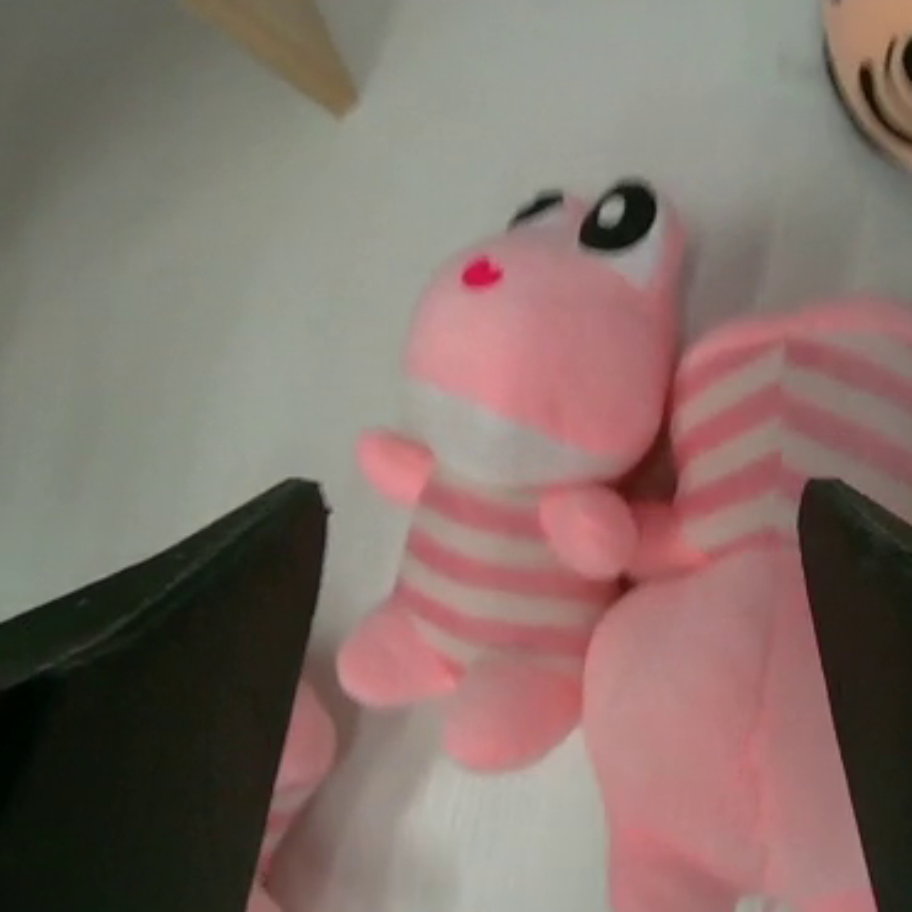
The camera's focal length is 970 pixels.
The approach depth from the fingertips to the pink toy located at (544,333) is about 5 inches.
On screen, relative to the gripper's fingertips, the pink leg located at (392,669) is lower.
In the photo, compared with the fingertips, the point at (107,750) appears lower.
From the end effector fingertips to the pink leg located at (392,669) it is 8 inches.
